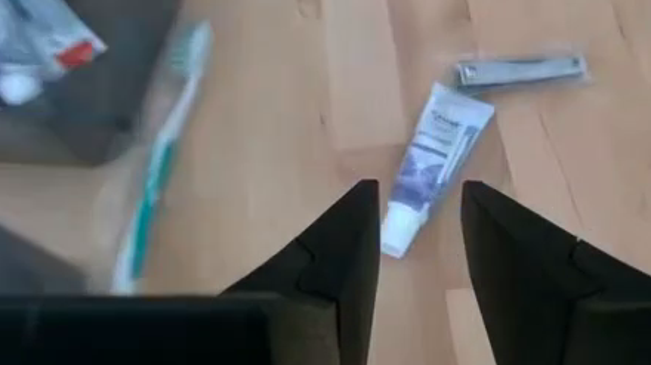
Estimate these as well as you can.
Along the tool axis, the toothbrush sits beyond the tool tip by 0.174 m.
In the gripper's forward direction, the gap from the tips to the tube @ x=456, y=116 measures 0.154 m.
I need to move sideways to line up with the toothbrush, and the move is 0.120 m to the left.
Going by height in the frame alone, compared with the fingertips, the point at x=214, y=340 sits lower.
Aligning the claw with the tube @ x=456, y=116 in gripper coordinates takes 0.031 m to the right and 0.031 m down.
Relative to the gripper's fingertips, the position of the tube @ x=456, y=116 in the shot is higher.
